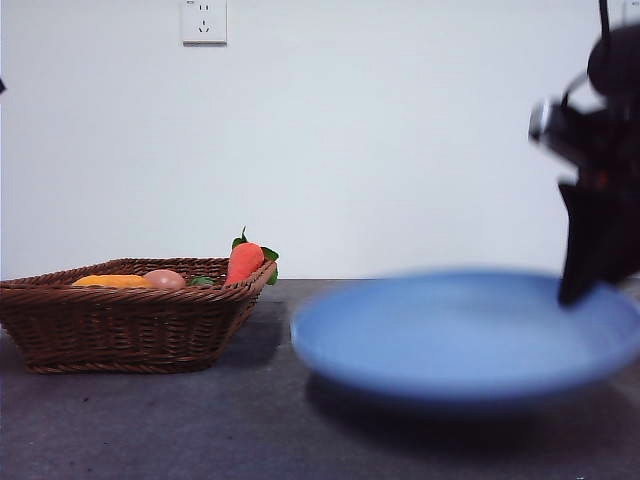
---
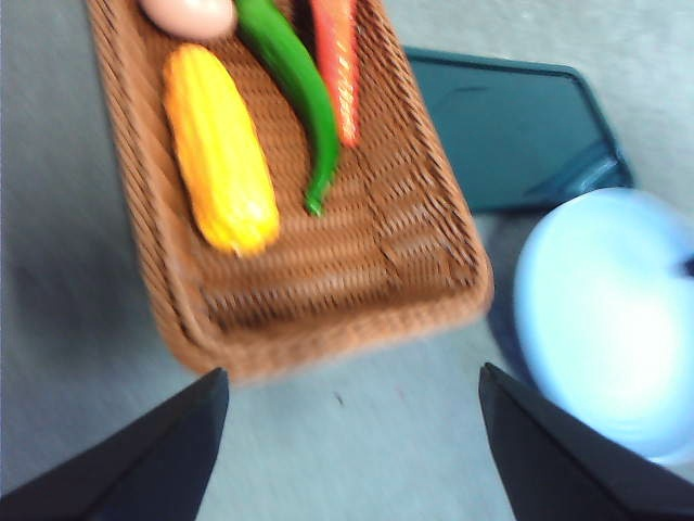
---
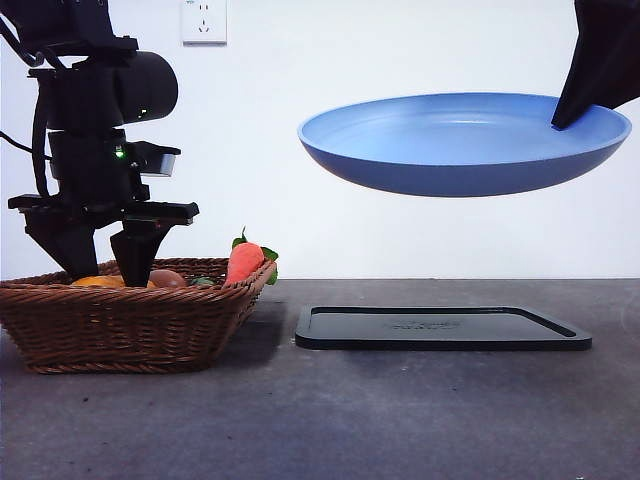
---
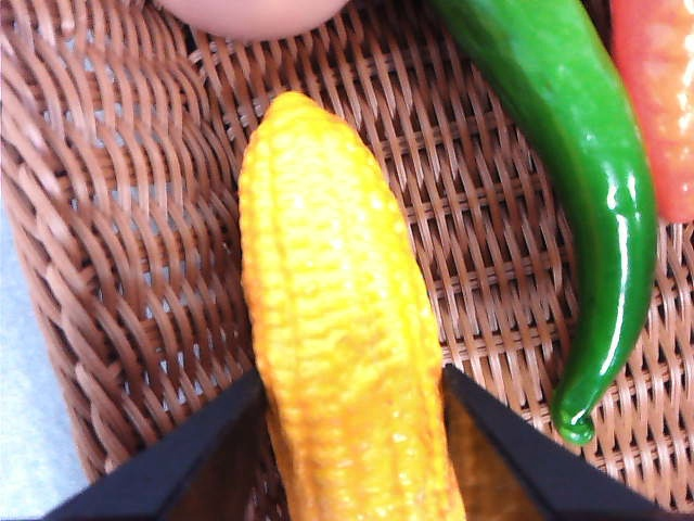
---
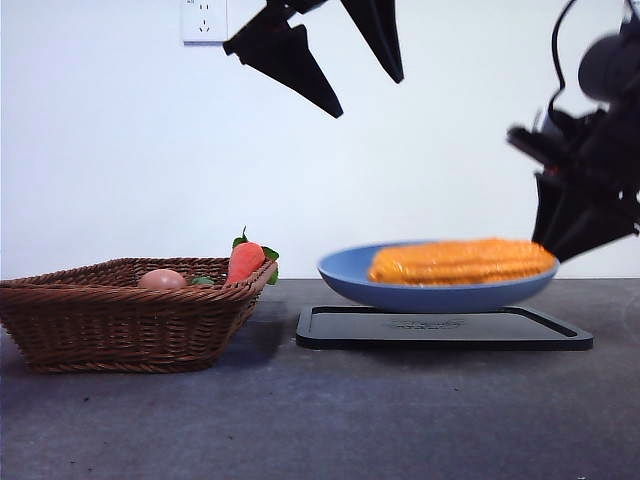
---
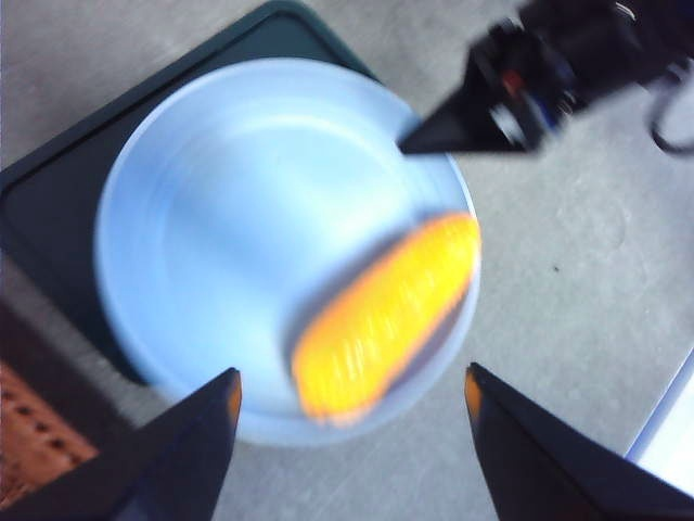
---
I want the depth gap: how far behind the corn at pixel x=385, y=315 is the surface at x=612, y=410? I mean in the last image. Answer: 4.2 inches
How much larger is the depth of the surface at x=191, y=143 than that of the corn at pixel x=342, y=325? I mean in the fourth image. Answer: 1.3 inches
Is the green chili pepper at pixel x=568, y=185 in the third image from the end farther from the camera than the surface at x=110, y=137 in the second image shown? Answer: Nope
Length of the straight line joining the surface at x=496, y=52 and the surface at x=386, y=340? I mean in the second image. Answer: 15.3 inches
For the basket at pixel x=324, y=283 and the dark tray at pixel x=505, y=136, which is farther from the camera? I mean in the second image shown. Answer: The dark tray
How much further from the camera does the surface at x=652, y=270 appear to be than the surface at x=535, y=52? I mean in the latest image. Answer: 6.0 inches
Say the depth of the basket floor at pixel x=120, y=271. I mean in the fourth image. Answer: 4.4 inches
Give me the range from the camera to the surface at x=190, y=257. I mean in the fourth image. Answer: 5.1 inches
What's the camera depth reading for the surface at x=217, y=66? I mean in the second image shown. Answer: 11.7 inches
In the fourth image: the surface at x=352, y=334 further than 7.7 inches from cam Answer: Nope
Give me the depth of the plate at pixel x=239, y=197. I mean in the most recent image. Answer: 11.7 inches
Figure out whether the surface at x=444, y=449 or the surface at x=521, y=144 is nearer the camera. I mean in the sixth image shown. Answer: The surface at x=521, y=144
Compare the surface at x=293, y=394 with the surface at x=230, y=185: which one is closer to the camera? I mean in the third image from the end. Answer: The surface at x=293, y=394
